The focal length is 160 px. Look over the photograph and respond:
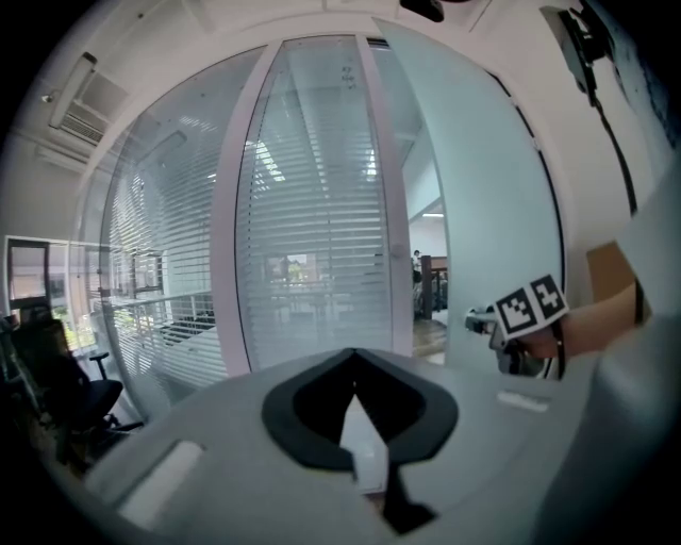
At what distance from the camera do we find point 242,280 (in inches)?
13.55

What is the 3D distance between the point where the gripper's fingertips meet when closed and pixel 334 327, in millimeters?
262

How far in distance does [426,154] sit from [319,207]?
2939 mm

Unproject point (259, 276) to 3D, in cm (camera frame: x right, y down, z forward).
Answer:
(-20.5, 1.6, 35.1)

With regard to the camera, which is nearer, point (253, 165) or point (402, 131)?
point (253, 165)

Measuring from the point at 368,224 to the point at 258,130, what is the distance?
425mm

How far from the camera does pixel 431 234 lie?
3.430 metres

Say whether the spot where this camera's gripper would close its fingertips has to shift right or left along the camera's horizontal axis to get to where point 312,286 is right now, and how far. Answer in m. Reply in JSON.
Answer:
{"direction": "left", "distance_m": 0.084}

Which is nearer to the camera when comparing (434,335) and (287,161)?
(287,161)

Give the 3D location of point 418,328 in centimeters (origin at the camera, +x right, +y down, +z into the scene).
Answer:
(123.1, 99.9, 248.1)

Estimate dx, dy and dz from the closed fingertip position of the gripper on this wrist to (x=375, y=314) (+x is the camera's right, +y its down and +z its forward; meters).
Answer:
(0.059, 0.050, 0.246)

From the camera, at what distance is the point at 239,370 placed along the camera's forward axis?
0.333 metres

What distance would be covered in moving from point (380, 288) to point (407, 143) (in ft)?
11.286

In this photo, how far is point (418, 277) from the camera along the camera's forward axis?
10.262 ft

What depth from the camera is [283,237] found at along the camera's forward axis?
35.2 cm

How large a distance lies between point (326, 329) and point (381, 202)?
322 mm

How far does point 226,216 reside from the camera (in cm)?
33.0

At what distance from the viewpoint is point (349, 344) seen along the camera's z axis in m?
0.357

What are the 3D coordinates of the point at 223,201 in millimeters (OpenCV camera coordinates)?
(-308, -171, 329)

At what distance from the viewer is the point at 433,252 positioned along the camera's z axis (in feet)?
11.229

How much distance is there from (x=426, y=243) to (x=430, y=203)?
1256mm

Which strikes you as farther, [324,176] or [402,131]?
[402,131]

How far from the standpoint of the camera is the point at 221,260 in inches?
13.00

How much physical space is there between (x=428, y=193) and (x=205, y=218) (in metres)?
2.931

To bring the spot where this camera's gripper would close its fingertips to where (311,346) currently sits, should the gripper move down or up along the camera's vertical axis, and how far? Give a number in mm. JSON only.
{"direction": "down", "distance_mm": 132}
